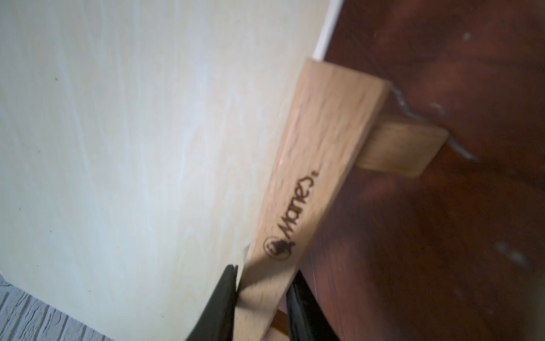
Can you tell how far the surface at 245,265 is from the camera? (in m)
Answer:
0.076 m
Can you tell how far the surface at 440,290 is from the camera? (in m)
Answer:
0.062 m
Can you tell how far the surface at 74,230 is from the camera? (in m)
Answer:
0.135 m
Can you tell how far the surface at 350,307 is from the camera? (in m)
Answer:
0.099 m
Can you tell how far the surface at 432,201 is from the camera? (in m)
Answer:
0.067 m
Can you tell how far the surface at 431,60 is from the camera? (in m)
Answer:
0.072 m
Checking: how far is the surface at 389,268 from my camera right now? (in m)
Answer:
0.080 m
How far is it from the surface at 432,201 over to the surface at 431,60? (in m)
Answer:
0.049 m
